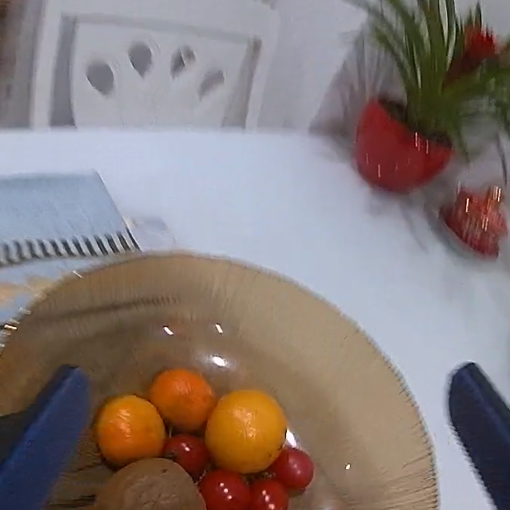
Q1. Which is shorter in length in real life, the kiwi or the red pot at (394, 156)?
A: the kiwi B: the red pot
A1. A

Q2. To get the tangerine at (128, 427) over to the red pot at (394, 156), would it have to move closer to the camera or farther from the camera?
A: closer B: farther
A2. B

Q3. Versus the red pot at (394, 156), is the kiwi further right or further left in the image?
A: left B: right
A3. A

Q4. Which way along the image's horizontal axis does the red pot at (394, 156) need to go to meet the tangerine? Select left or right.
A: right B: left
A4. B

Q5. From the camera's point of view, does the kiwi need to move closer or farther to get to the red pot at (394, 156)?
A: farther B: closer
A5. A

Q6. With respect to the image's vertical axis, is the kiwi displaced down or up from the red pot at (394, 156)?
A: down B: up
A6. A

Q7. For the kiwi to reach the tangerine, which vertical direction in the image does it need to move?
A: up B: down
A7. A

